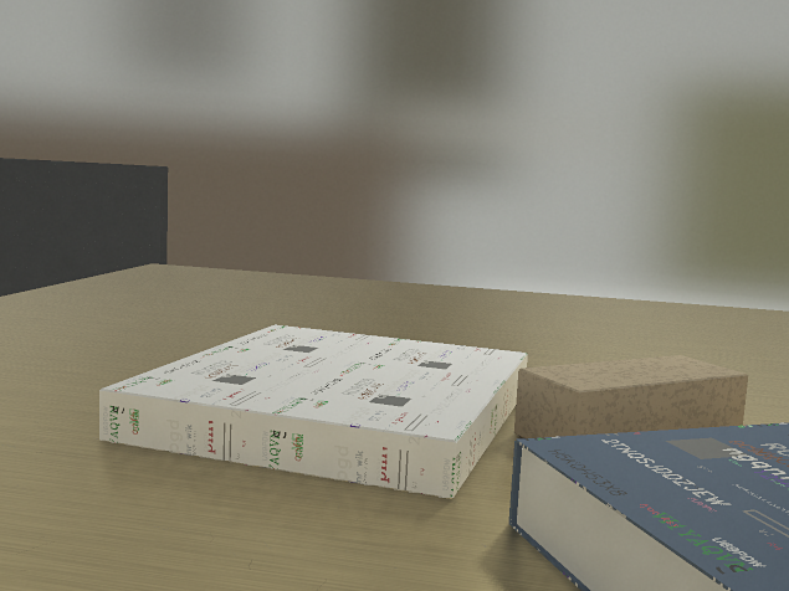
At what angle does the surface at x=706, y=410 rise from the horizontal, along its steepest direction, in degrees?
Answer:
about 90°
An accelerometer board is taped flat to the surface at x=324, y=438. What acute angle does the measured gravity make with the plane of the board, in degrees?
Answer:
about 0°
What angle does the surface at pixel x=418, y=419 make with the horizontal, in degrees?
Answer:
about 0°
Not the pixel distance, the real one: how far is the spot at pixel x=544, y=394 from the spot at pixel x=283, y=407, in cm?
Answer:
about 13 cm
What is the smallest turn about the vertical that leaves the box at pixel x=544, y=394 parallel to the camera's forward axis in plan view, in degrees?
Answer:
about 62°
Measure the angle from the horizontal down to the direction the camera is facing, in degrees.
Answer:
about 9°
